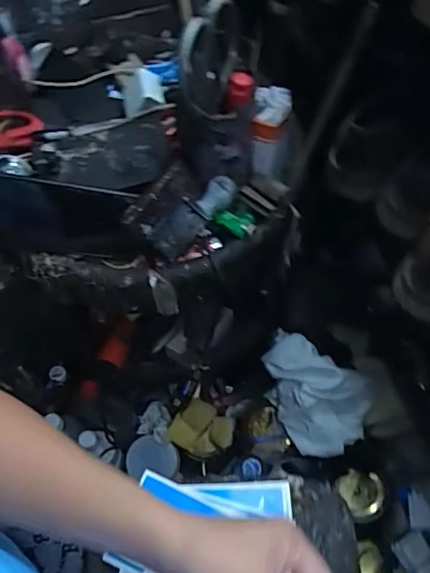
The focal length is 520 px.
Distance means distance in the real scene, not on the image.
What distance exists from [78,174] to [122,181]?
0.172 ft

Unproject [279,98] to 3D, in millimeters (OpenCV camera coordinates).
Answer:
(72, -207, 600)

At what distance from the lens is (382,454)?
0.871m

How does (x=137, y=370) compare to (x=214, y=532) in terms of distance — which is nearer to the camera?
(x=214, y=532)

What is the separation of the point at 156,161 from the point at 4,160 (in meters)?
0.186

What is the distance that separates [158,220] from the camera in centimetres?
59.1

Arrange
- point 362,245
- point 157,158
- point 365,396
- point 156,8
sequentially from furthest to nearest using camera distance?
point 156,8
point 362,245
point 365,396
point 157,158

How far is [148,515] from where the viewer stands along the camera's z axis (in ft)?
1.180

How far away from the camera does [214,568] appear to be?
341mm

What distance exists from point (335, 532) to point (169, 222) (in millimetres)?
369

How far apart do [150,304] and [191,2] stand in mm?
304

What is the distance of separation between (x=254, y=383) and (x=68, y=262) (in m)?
0.505

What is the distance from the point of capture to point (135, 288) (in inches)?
22.66

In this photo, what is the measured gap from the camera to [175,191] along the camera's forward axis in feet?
1.971

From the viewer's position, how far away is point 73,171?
607 millimetres

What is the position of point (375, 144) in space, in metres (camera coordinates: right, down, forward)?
(0.195, -0.170, 0.652)

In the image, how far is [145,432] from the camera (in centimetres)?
95.6

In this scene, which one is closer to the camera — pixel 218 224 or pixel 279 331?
pixel 218 224

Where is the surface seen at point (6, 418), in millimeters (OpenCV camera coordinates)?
(-163, 103, 399)

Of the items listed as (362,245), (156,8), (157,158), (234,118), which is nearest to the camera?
(234,118)

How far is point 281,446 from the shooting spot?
2.891 ft

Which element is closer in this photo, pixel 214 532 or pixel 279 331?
pixel 214 532

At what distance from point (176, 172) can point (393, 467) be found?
61.4 cm
